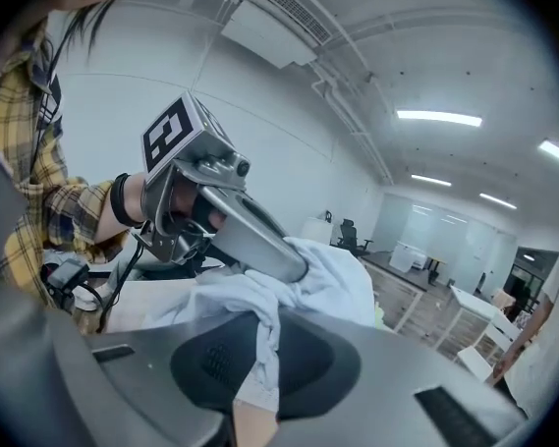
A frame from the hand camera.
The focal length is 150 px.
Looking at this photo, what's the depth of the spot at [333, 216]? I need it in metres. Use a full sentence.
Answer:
Seen from the camera, the spot at [333, 216] lies at a depth of 3.11 m.
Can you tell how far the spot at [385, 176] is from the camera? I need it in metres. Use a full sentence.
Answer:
From the lens, the spot at [385, 176] is about 3.91 m away.
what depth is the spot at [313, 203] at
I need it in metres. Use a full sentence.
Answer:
The distance between the camera and the spot at [313, 203] comes out to 2.60 m.
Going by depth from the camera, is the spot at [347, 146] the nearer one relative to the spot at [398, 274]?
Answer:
Nope
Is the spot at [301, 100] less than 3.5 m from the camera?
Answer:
Yep
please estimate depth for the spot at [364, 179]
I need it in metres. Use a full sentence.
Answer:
From the viewpoint of this photo, the spot at [364, 179] is 3.65 m away.
